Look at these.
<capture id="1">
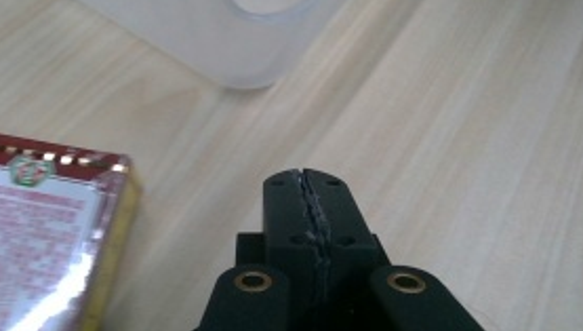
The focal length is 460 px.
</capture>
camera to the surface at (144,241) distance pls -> ~15.7 cm
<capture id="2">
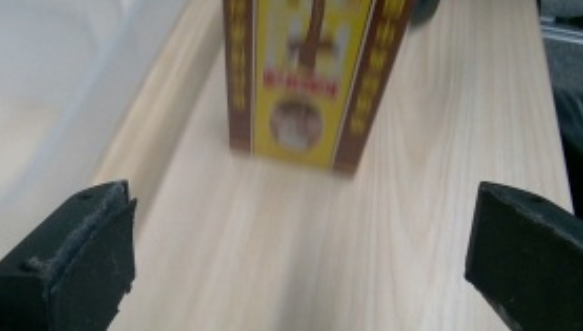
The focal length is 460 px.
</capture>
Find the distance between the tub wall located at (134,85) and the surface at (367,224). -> ~12.9 cm
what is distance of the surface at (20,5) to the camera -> ~26.0 cm
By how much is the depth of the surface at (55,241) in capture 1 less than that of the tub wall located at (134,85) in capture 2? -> 9.8 cm
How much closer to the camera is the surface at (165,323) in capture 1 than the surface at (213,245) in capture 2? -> 3.6 cm
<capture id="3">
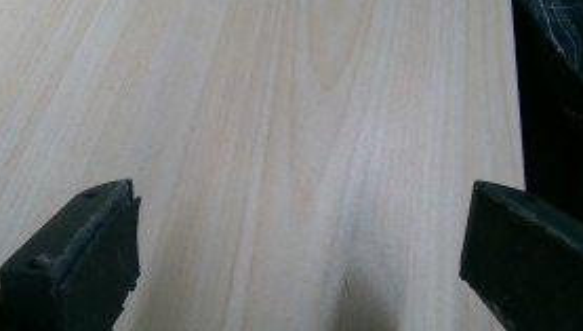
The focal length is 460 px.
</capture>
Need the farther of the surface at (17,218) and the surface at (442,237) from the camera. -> the surface at (442,237)
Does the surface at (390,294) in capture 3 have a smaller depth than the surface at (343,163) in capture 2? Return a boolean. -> true
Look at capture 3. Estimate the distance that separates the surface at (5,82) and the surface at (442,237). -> ~13.6 cm
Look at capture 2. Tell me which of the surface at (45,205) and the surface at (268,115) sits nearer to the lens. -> the surface at (45,205)
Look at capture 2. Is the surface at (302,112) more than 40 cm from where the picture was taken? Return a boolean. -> false
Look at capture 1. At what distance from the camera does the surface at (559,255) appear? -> ~17.6 cm
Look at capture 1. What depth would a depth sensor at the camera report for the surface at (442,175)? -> ~18.4 cm
